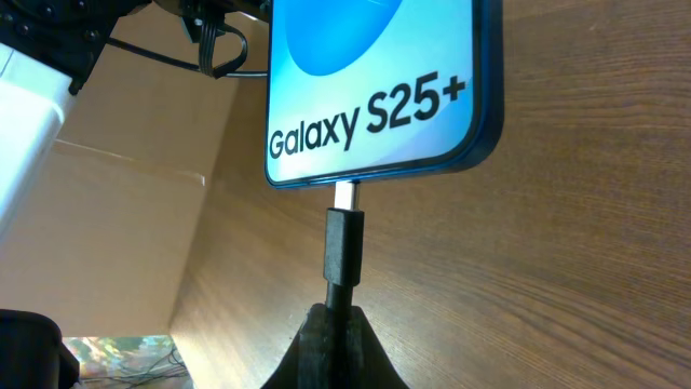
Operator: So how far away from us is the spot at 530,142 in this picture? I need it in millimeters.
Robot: Approximately 302 millimeters.
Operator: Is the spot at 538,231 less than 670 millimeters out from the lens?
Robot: Yep.
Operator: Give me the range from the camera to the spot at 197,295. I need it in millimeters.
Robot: Approximately 768 millimeters.
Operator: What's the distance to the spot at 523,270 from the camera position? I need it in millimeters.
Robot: Approximately 284 millimeters.
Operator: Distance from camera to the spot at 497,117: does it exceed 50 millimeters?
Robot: Yep.
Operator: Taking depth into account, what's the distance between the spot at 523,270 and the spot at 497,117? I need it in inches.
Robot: Approximately 10.4 inches.
